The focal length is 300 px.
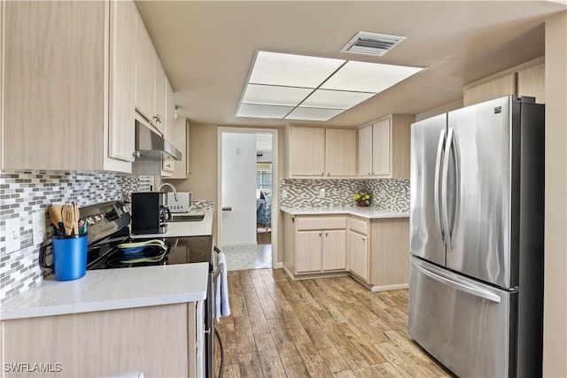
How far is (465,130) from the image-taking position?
1.84 meters

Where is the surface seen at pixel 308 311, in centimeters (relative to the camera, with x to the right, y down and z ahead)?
(25, 119, 298)

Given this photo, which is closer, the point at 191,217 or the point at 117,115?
the point at 117,115

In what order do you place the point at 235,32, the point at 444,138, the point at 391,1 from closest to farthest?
1. the point at 391,1
2. the point at 235,32
3. the point at 444,138

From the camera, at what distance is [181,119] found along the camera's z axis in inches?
148

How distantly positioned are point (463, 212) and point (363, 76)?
3.82 feet

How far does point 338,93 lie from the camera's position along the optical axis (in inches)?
105

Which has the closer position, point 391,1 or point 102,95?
point 102,95

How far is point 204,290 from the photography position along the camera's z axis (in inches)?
46.3

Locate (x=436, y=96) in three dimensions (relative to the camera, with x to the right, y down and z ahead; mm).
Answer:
(1419, -856, 2830)

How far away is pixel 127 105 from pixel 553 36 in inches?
78.6

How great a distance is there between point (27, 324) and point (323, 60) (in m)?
1.93

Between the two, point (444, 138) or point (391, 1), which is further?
point (444, 138)

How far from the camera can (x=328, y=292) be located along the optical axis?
3.50 m

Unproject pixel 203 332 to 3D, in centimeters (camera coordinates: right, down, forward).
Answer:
(-36, 64, 137)

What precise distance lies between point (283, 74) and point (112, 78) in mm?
1330

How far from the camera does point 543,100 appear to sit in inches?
70.3

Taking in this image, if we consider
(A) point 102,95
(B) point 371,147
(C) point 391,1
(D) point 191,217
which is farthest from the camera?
(B) point 371,147

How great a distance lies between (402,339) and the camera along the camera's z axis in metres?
2.45

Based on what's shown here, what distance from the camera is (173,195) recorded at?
375 centimetres

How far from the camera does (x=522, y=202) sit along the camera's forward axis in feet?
5.31

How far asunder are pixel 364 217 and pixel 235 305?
1.73m

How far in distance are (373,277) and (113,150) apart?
3159mm
